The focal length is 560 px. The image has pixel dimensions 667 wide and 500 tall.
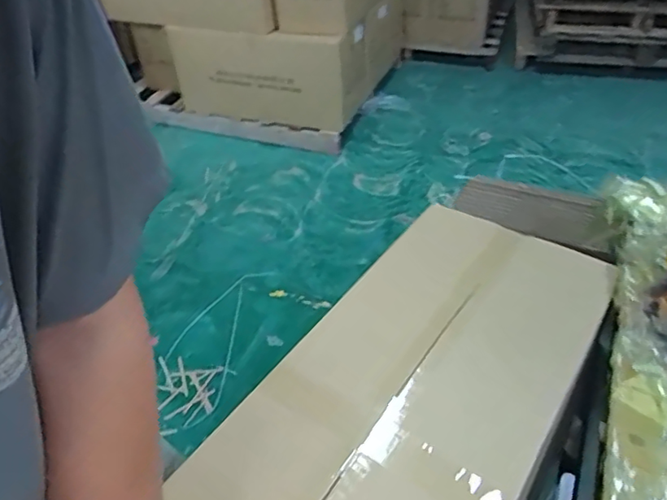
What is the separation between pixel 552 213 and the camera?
106.7 centimetres

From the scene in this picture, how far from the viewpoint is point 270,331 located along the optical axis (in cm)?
166.7

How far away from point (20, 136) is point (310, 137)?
2137mm

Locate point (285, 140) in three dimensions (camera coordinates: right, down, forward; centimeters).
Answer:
(-20.4, -46.5, 236.3)

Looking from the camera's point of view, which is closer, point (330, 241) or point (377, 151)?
point (330, 241)

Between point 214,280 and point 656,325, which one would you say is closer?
point 656,325

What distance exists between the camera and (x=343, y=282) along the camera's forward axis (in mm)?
1778

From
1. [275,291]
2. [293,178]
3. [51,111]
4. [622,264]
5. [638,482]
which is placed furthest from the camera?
[293,178]

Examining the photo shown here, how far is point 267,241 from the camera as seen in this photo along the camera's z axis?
201.9 cm

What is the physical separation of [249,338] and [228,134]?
1.091 metres

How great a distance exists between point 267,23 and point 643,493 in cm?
200.7

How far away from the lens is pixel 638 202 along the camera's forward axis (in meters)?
0.801

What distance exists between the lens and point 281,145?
2.372m

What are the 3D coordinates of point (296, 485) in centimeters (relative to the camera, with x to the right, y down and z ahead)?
(-4.0, 25.6, 61.4)

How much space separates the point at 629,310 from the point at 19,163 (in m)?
0.670

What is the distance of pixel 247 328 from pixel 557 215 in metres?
0.987

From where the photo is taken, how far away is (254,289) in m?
1.811

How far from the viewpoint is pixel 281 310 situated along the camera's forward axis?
1.736 meters

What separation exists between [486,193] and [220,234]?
3.925 feet

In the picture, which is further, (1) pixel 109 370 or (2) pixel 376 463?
(2) pixel 376 463

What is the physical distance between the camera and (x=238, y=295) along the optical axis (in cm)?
182.2

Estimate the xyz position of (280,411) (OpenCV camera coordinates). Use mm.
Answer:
(-59, 179, 627)

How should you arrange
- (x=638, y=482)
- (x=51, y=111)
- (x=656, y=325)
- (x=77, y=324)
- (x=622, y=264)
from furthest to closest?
(x=622, y=264) → (x=656, y=325) → (x=638, y=482) → (x=77, y=324) → (x=51, y=111)
